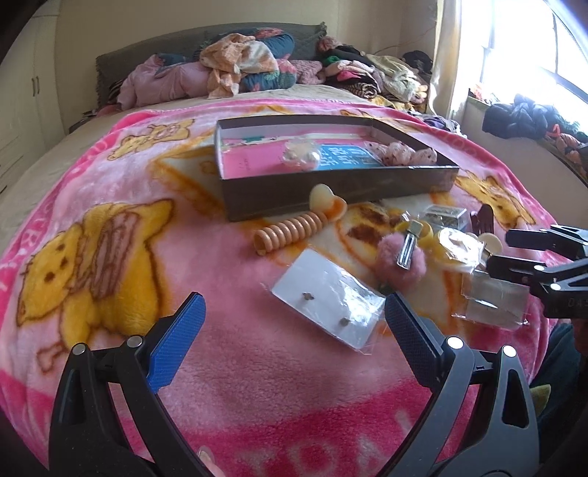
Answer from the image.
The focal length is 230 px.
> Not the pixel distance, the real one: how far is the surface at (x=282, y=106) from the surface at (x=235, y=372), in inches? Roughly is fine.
Around 24 inches, point to point.
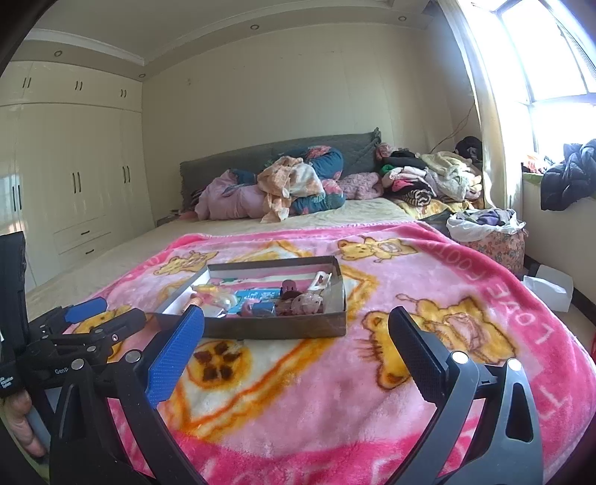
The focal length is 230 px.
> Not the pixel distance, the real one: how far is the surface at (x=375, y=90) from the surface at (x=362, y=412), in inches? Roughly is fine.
Around 106 inches, point to point.
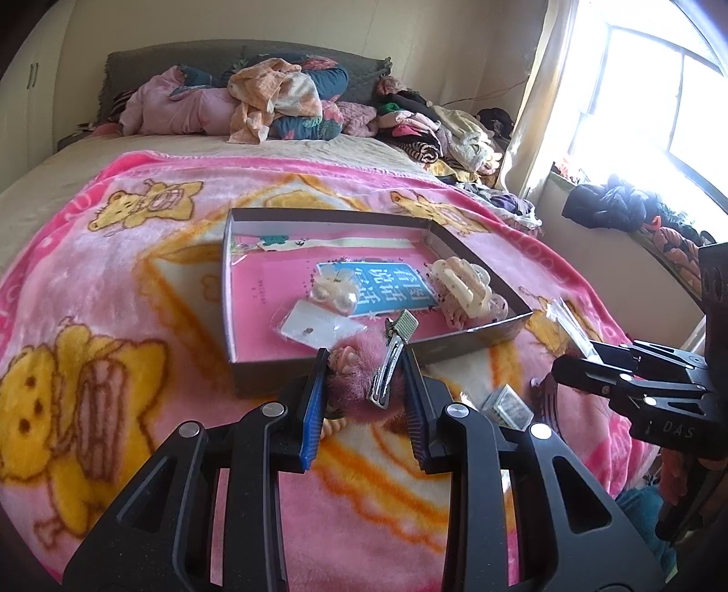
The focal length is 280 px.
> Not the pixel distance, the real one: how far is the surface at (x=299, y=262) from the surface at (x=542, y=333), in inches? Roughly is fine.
Around 12 inches, point to point.
